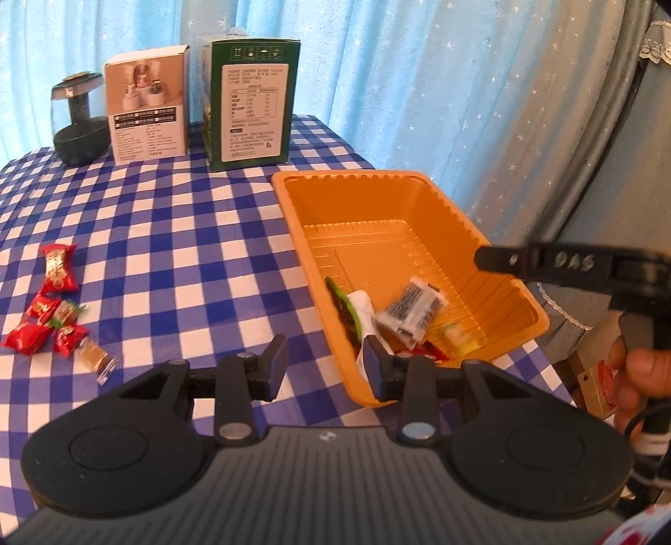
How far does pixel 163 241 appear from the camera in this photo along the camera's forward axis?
327mm

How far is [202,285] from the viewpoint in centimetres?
29.6

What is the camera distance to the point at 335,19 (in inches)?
21.23

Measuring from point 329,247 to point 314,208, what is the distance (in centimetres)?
5.2

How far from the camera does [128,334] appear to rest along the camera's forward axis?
240mm

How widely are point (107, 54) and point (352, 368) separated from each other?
2.809 ft

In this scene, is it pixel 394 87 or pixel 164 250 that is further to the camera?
pixel 394 87

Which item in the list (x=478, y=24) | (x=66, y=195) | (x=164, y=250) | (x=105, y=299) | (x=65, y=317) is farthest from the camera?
(x=478, y=24)

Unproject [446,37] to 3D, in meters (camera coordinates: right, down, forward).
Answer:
(0.298, -0.571, 0.587)

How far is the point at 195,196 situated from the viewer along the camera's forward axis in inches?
15.37

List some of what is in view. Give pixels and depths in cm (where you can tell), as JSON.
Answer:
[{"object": "yellow packet", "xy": [456, 335], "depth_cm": 27.9}, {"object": "dark glass jar", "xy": [77, 122]}, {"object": "green box", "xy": [251, 105], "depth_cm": 39.4}, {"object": "white box", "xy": [146, 109], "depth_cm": 39.3}, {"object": "orange tray", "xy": [419, 196], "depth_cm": 40.5}]

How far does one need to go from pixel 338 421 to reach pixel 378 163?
781mm

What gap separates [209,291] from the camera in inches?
11.55

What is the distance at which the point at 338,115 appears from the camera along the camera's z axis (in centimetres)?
76.9

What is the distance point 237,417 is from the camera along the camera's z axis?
6.4cm

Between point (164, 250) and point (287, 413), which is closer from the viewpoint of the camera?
point (287, 413)

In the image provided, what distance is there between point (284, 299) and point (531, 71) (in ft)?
3.291

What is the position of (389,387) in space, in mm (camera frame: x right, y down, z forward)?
(20, 39, 94)
